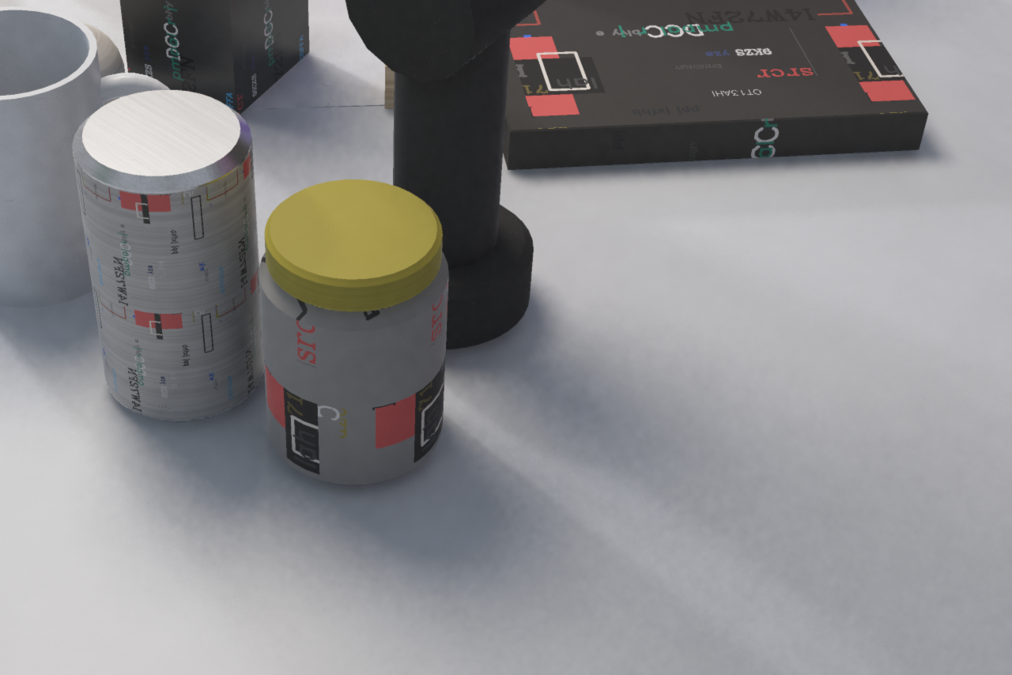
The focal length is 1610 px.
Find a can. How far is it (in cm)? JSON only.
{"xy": [172, 252], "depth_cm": 59.8}
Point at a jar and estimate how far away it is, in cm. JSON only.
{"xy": [354, 330], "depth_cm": 57.8}
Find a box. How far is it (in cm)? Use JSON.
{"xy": [701, 83], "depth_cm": 83.5}
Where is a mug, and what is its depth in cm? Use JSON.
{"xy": [45, 151], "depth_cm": 66.2}
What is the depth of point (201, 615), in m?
0.58
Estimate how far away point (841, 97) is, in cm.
83.2
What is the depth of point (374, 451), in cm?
62.0
